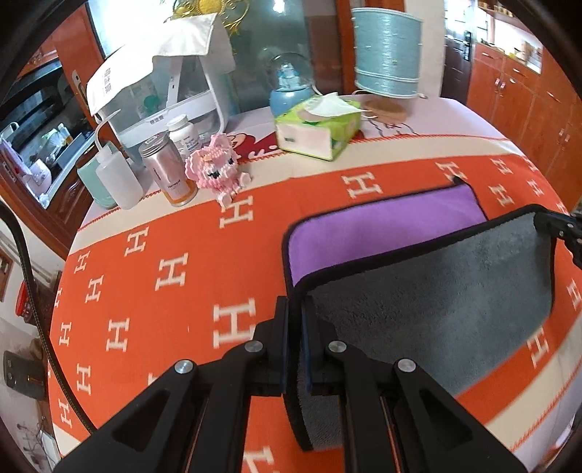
what is distance of the pill bottle at x=184, y=135 to the camera
(A) 0.320 m
(B) 0.517 m
(C) 0.198 m
A
Compute the depth of the green tissue box at x=318, y=133 in camera coordinates.
(A) 0.137 m
(B) 0.289 m
B
So how far away from us is the jar at x=169, y=169 in this picture?
(A) 0.270 m
(B) 0.427 m
A
Can you tell how far the white squeeze bottle at x=116, y=178 is from the camera?
(A) 0.301 m
(B) 0.626 m
(C) 1.302 m
A
How far off is the snow globe at x=289, y=87 from whoever took this picture?
(A) 0.370 m
(B) 0.619 m
A
how far point x=417, y=202 from the counter at x=120, y=291
(A) 0.713 m
(B) 0.423 m
(C) 2.030 m
(D) 1.203 m
B
